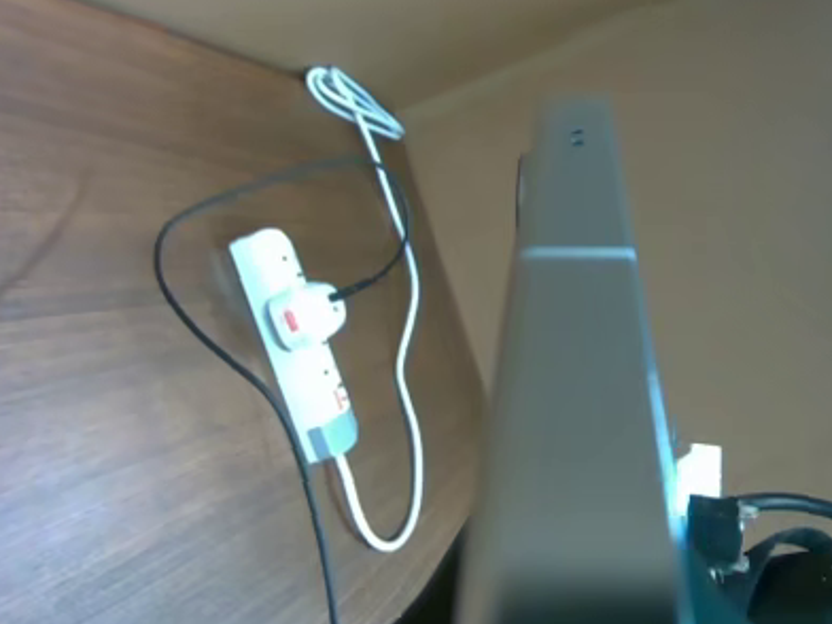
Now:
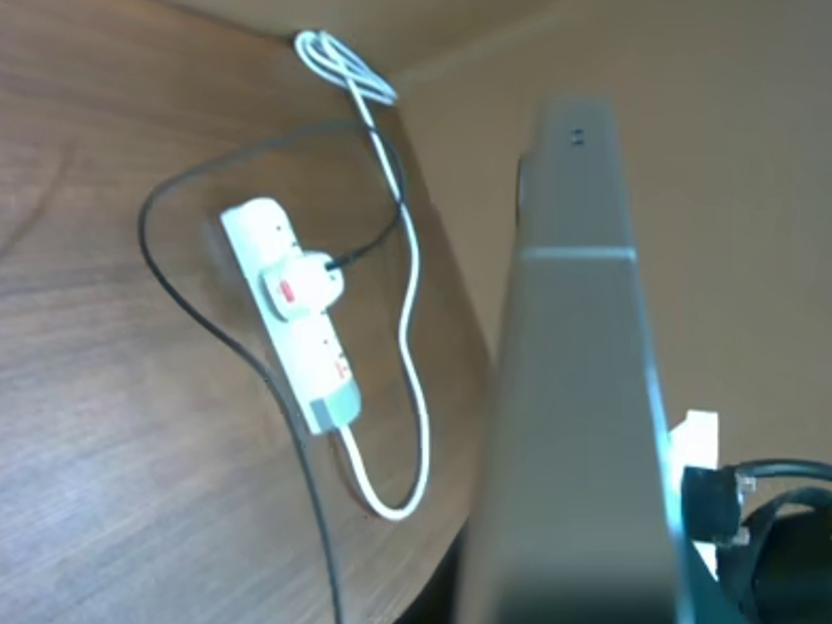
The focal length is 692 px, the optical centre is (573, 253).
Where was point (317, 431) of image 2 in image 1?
[313, 460]
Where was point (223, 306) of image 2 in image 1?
[230, 334]
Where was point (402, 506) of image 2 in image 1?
[393, 538]
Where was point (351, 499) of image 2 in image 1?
[344, 529]
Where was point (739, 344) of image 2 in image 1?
[733, 384]
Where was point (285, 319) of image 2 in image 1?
[288, 348]
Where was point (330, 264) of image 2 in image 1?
[333, 295]
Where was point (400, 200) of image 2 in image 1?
[403, 237]
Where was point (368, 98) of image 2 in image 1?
[375, 133]
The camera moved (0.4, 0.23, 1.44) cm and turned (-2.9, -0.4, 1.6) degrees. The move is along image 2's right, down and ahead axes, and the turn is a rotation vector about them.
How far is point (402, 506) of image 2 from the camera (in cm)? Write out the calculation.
Same point in image 1: (393, 538)
Lens distortion: small
Without the rotation = (393, 538) rotated by (2.9, 0.4, -1.6) degrees = (409, 502)
Parallax in x = 409 - 402 = 7 px, too small to triangulate
Depth ≈ 65.3 cm
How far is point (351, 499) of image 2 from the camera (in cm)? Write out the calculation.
Same point in image 1: (344, 529)
Lens distortion: small
Without the rotation = (344, 529) rotated by (2.9, 0.4, -1.6) degrees = (361, 495)
Parallax in x = 361 - 351 = 10 px
Pixels from centre = 361 - 573 = -212 px
Depth = (focal length · move right - pixels from centre · move ahead) / parallax = (692 · 0.4 - (-212) · 1.44) / 10 = (276.8 - (-305.28)) / 10 = 582.08 / 10 = 58.2 cm
